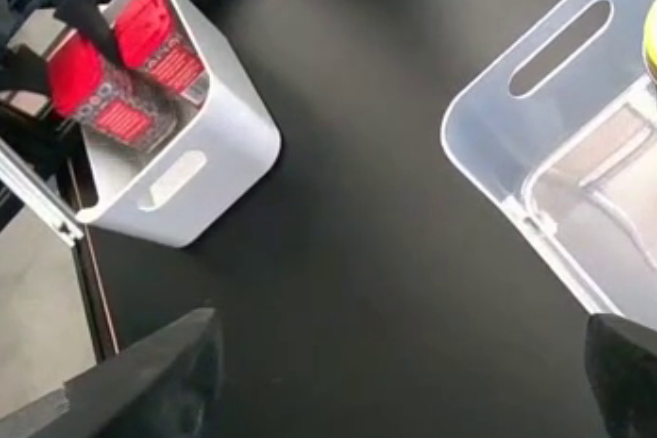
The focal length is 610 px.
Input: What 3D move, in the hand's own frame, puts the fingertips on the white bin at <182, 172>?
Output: Using the gripper's own axes, the move from the fingertips to the white bin at <182, 172> is 12.1 centimetres left, 4.8 centimetres down and 29.3 centimetres forward.
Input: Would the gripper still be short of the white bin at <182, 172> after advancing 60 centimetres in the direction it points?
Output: No.
